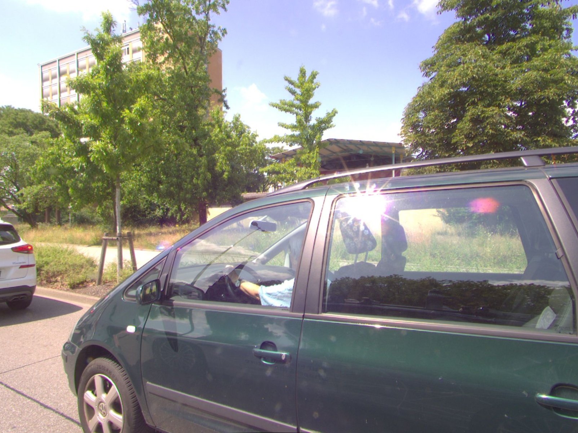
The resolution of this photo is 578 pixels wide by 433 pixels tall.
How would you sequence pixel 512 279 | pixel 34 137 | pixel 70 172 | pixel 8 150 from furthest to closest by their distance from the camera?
pixel 34 137 > pixel 8 150 > pixel 70 172 > pixel 512 279

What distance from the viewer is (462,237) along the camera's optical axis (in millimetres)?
1384

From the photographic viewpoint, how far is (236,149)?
665 inches

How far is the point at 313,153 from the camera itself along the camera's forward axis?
1672cm

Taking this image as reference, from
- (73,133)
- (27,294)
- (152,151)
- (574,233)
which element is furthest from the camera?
(152,151)

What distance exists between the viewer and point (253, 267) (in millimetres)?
3282

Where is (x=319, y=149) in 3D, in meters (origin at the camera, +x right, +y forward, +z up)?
(1.40, 16.51, 2.97)

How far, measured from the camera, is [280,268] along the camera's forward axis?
3.33 metres

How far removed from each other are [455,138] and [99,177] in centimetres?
1185

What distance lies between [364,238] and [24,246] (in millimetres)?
6415

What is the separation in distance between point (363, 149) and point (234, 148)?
3212 cm

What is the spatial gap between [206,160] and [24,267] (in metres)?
14.0

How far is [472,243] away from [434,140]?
47.4 feet

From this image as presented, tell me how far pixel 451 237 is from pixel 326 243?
0.50 m

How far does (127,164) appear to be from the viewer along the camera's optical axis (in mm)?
7845

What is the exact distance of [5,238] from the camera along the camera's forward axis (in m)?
5.87

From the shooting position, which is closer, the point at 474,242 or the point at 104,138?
the point at 474,242

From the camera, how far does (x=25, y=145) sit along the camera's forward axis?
2778 cm

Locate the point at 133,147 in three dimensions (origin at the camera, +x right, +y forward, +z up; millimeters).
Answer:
(-3270, 7309, 1396)

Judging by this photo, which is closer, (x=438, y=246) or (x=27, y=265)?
(x=438, y=246)

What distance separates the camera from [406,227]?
1.48 m

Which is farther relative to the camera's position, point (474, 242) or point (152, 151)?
point (152, 151)

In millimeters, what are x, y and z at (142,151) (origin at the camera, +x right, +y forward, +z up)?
(-3365, 7993, 1442)
